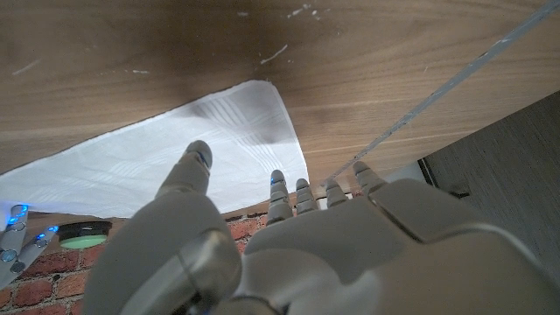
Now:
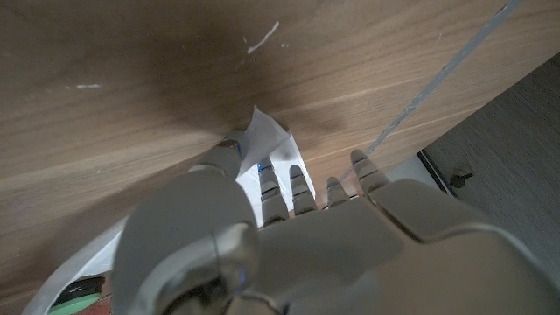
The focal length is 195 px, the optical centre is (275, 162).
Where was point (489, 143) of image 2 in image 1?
[492, 166]
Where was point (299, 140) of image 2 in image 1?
[297, 134]
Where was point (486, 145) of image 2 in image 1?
[489, 168]
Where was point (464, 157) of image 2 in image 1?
[464, 176]
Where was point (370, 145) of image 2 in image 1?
[363, 149]
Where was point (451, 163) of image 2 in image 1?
[451, 179]
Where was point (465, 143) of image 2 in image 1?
[469, 163]
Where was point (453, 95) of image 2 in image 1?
[445, 118]
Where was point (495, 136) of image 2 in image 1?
[499, 160]
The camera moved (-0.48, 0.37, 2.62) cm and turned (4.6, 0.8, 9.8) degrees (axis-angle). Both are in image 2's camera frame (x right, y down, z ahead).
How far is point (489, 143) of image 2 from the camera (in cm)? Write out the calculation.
Same point in image 1: (492, 166)
Lens distortion: small
Without the rotation = (492, 166) rotated by (-4.6, -0.8, -9.8) degrees = (484, 145)
Parallax in x = 484 - 489 = -5 px, too small to triangulate
Depth: about 119.0 cm
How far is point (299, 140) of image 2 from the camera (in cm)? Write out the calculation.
Same point in image 1: (297, 134)
Lens distortion: small
Without the rotation = (297, 134) rotated by (-4.6, -0.8, -9.8) degrees = (290, 147)
Parallax in x = 290 - 299 = -9 px, too small to triangulate
Depth: about 15.7 cm
